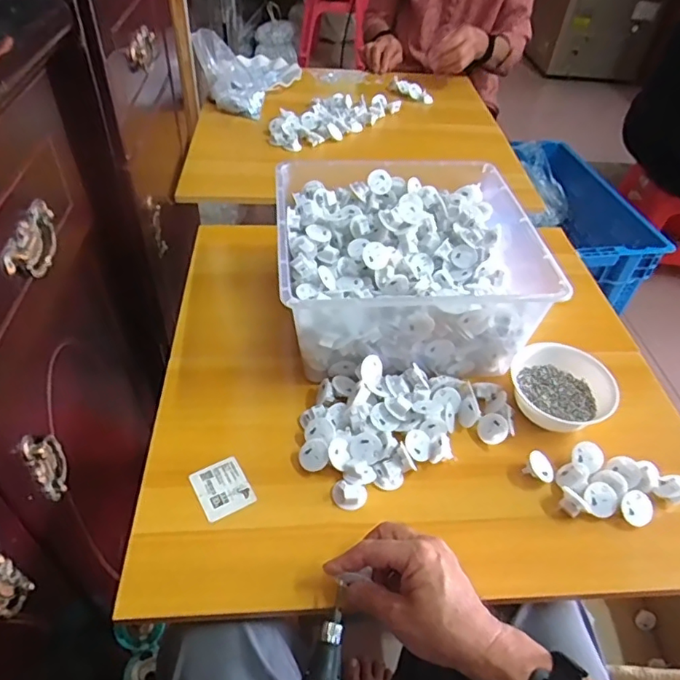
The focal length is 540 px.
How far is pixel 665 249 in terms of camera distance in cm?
117.7

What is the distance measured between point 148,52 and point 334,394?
470 millimetres

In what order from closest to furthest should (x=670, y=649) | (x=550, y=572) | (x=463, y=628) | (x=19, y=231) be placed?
(x=463, y=628)
(x=19, y=231)
(x=550, y=572)
(x=670, y=649)

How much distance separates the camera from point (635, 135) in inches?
59.83

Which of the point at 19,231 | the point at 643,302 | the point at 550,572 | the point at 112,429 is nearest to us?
the point at 19,231

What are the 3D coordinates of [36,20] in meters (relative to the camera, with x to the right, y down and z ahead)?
(-0.241, -0.253, 0.438)

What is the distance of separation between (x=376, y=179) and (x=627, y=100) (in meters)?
1.71

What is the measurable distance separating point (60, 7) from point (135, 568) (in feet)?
1.61

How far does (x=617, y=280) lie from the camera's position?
1240mm

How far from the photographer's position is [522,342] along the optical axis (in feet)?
2.03

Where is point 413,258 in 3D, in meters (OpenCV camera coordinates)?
(0.093, -0.104, 0.689)

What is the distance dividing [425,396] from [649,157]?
1.35 m

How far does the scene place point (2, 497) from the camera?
1.448 ft

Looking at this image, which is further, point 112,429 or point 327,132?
point 327,132

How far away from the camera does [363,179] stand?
0.72 m

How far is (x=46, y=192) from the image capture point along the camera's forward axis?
1.595 feet

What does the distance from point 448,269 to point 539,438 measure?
238 mm

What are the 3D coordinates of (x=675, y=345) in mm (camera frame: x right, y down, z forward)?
(905, 16, 1447)

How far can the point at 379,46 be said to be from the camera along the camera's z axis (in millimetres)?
1185

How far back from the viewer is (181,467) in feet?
1.80

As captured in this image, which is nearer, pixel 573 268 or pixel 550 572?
pixel 550 572

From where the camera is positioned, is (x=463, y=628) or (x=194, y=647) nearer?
(x=463, y=628)

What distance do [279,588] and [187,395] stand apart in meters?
0.24
